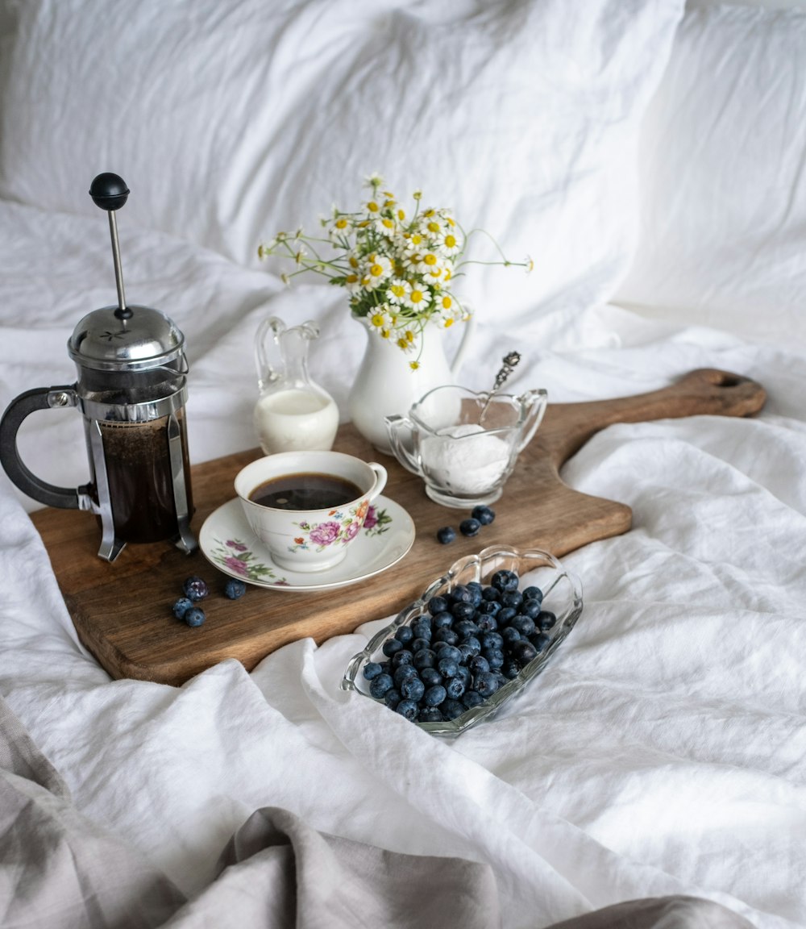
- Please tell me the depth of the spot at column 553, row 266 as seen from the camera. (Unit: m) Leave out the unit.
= 1.474
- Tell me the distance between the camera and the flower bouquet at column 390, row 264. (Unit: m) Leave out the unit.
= 1.154
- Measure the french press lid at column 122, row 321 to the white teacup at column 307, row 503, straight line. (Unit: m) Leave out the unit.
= 0.177
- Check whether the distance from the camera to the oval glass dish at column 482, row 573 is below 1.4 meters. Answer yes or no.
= Yes.
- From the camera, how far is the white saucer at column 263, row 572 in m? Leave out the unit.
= 1.077
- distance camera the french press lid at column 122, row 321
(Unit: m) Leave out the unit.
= 1.045
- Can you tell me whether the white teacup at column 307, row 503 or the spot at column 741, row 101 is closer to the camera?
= white teacup at column 307, row 503
